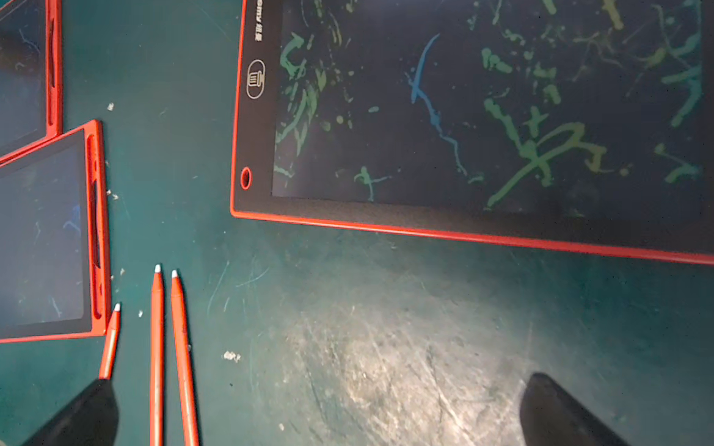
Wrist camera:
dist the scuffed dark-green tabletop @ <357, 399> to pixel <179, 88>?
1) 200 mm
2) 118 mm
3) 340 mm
1

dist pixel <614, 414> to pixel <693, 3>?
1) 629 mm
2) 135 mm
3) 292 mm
2

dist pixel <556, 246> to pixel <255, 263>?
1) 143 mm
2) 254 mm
1

